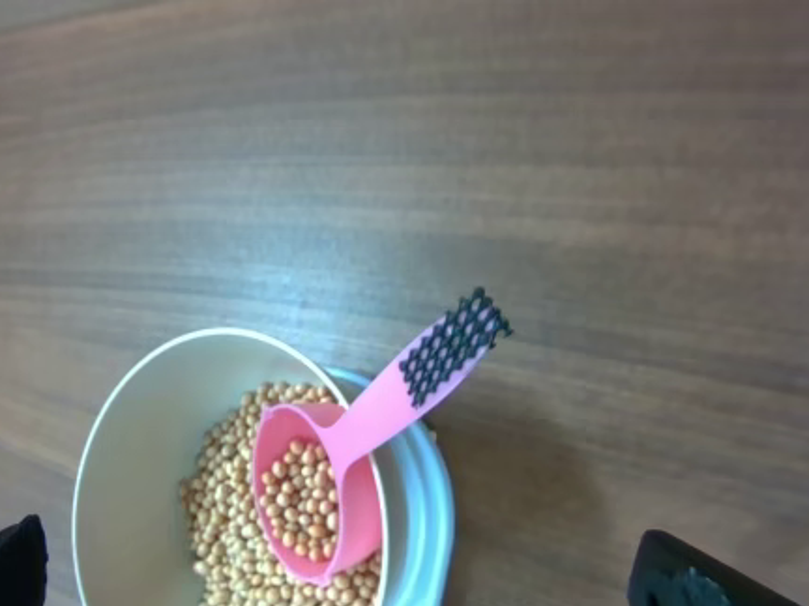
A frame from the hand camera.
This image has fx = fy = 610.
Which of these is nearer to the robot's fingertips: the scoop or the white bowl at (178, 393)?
Closest is the scoop.

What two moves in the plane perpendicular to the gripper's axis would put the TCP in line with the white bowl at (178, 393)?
It's 8.2 cm left and 8.2 cm down in the gripper's frame.

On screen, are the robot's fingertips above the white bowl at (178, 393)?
No.

